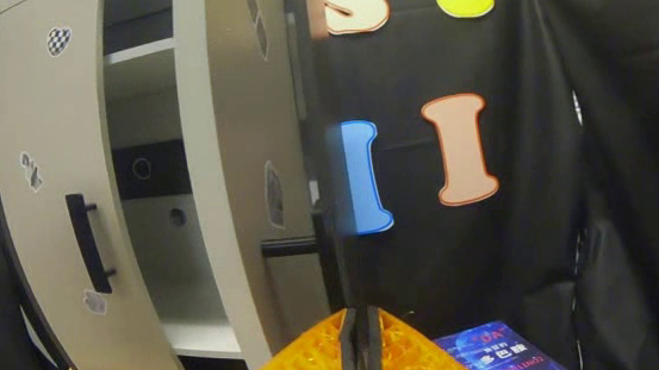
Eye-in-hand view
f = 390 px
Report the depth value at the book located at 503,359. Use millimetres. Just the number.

601

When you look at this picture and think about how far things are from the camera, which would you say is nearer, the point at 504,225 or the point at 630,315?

point at 630,315

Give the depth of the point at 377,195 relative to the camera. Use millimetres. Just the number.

892

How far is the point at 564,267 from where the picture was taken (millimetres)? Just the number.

866

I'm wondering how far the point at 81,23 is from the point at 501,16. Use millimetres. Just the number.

979

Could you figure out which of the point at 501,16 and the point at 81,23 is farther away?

point at 501,16

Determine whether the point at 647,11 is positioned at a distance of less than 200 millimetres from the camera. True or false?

false

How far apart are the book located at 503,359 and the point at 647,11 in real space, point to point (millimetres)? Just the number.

804

